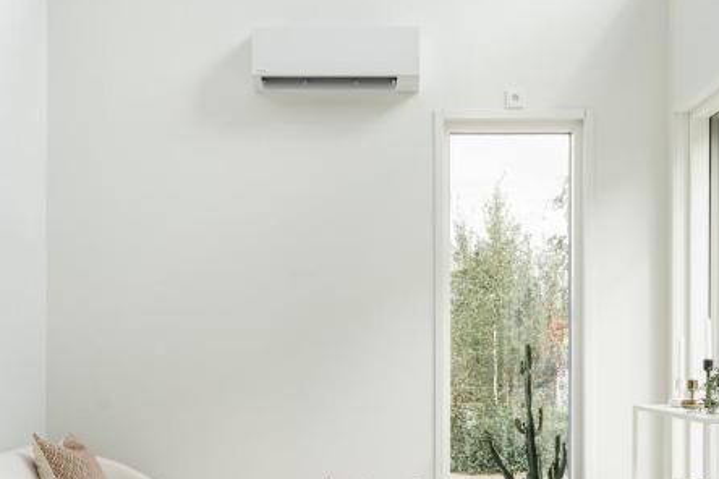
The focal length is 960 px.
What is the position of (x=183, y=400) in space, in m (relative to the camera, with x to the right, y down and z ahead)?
(-0.81, 0.74, 4.34)

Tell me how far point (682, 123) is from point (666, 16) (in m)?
0.54

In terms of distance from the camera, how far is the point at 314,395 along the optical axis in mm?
4348

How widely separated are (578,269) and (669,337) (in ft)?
1.69

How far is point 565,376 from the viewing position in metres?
4.46

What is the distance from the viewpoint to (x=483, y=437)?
4.40m

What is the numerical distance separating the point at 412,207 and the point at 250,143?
2.63 feet

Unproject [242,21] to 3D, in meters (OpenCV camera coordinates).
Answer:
(-0.54, -0.99, 4.59)

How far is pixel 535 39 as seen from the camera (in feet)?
15.1

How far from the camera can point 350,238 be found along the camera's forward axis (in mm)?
4451

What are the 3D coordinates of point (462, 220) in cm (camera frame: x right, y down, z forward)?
(48, -8, 458)

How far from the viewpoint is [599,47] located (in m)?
4.60

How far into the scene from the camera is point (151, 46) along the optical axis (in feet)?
15.0

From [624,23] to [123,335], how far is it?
272cm

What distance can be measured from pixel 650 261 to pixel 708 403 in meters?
1.47

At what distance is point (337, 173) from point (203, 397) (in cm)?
120

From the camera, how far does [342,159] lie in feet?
14.8

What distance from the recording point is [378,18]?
4.59 meters
